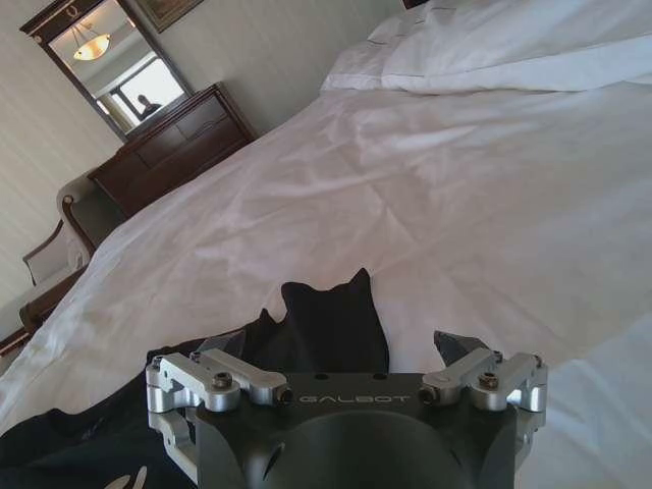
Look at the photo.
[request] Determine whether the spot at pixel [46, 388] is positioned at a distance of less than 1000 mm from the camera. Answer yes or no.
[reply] Yes.
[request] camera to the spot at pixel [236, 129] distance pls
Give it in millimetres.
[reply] Somewhere near 2927 mm.
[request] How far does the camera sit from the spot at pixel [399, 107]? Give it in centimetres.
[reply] Roughly 71.8 cm.
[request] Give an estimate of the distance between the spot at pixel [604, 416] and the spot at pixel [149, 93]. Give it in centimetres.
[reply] Best guess: 356.1 cm.
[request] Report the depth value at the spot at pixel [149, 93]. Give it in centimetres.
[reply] Maybe 314.1 cm.
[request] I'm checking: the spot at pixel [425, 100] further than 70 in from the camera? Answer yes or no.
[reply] No.
